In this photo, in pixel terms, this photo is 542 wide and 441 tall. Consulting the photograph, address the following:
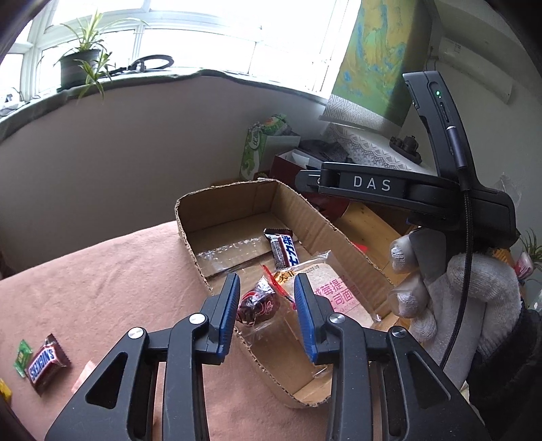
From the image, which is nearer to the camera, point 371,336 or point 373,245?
point 371,336

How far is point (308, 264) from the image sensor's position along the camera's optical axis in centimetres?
22.3

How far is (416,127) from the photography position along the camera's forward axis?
60.36 inches

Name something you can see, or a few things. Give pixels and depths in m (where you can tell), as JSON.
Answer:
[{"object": "shallow cardboard box", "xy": [305, 217], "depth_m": 0.297}, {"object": "small green packet", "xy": [22, 356]}, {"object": "small red-wrapped snack", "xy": [259, 302], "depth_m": 0.173}]

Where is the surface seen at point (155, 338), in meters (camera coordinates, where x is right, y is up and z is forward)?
(-0.045, -0.046, 0.067)

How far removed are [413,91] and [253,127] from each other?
715 millimetres

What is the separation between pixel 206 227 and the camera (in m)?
0.293

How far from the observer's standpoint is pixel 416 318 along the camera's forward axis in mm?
111

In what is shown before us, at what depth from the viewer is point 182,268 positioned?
0.240 m

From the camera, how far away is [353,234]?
804 mm

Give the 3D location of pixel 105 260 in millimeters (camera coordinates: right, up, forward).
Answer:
(-209, -45, 209)

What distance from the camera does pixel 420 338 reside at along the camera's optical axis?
103mm

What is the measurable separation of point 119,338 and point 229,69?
1.647m

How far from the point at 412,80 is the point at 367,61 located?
1.203 m

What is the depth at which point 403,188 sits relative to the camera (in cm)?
8.8

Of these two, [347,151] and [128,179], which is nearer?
[128,179]

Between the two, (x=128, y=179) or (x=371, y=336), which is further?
(x=128, y=179)

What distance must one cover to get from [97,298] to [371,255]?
2.699ft
